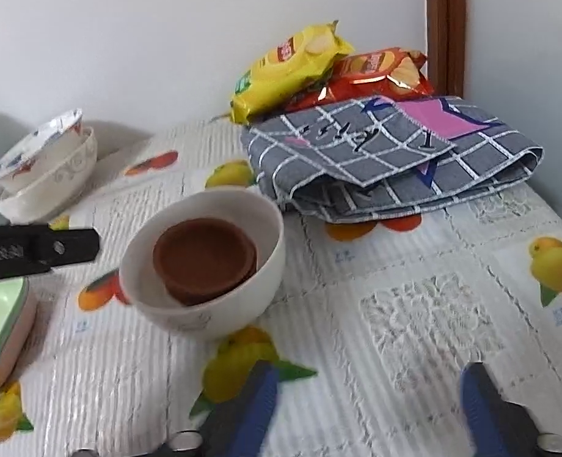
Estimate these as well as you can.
Distance of the spot at pixel (58, 214) relative to the spot at pixel (261, 318) in millimeters? Reply in plain English. Answer: 382 mm or so.
For this image, determine the depth of the spot at pixel (500, 427). Use millimeters. Reply in plain English. Answer: Depth: 67 mm.
Distance to the spot at pixel (237, 260) exceeds distance to the spot at pixel (250, 417) by how much in millimeters? Reply in plain English. Answer: Close to 171 mm.
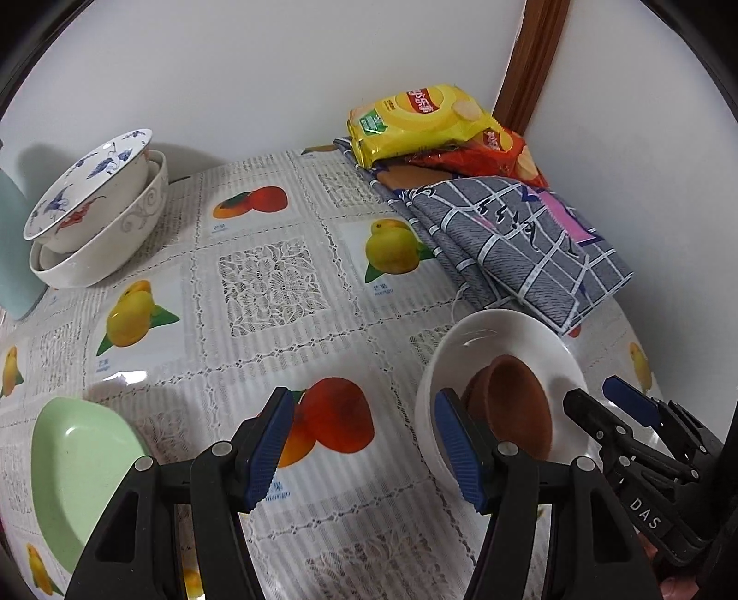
Distance of the spot at pixel (532, 470) relative to the spot at pixel (372, 324) in millimeters? Reply in plain English. Answer: 162 mm or so.
For this image, determine the depth of the spot at pixel (479, 303). Use millimeters. Reply in plain English. Answer: Depth: 220 mm.
Distance to the spot at pixel (526, 234) exceeds distance to the spot at pixel (532, 470) by how much in millimeters? Reply in plain English. Answer: Close to 192 mm.
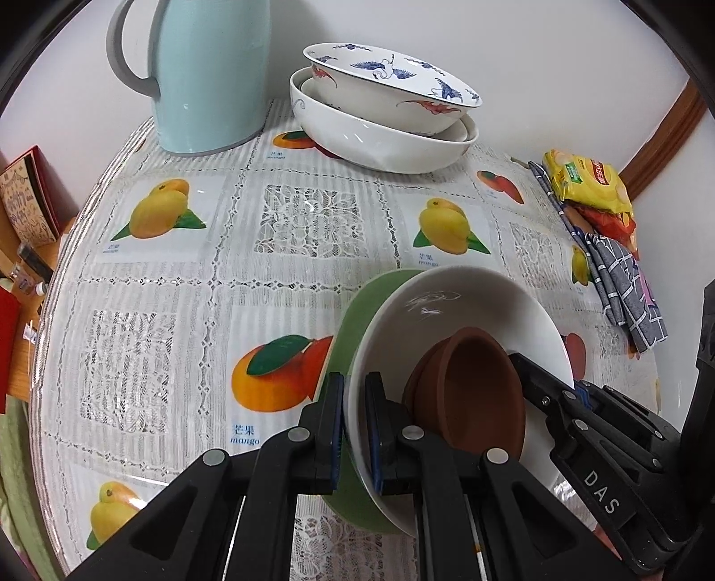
Distance of the spot at pixel (167, 468) relative to the spot at pixel (191, 184) in millimeters? Reply in plain English. Answer: 214 mm or so.
For this image, determine the depth of the spot at pixel (131, 433). Use millimeters. Reply in plain English. Answer: Depth: 111 mm.
